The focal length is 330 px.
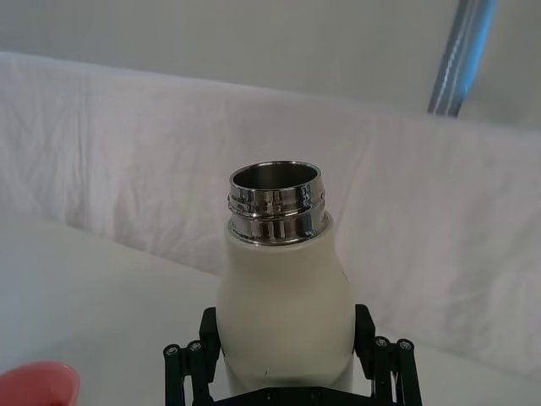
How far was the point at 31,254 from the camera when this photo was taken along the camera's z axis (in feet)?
1.793

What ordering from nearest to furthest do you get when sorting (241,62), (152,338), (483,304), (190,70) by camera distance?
(152,338) < (483,304) < (241,62) < (190,70)

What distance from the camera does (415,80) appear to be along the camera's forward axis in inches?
25.98

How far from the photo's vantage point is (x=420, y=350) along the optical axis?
45.8cm

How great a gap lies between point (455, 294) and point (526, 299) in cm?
9.2

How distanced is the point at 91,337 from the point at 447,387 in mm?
438

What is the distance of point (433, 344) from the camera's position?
0.538m

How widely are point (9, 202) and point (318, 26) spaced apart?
82.0 centimetres

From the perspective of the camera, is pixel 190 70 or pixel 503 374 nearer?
pixel 503 374

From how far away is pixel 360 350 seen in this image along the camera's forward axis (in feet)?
0.516

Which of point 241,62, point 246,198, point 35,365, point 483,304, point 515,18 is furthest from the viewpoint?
point 241,62

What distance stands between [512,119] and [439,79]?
155 millimetres

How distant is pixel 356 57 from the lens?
69.4cm

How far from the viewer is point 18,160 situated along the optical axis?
73.9 cm

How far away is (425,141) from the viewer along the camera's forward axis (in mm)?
461

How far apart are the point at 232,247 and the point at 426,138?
1.338 feet

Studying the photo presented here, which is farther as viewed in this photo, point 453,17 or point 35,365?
point 453,17

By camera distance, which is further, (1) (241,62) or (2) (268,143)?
(1) (241,62)

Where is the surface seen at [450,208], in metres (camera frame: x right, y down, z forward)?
(0.253, 0.000, 0.473)

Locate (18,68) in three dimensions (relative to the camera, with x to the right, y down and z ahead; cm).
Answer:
(-51.8, -28.5, 67.0)

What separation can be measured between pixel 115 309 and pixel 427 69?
2.250 feet

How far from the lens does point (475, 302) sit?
499 millimetres

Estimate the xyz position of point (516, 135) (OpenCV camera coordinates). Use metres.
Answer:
(0.318, -0.095, 0.431)
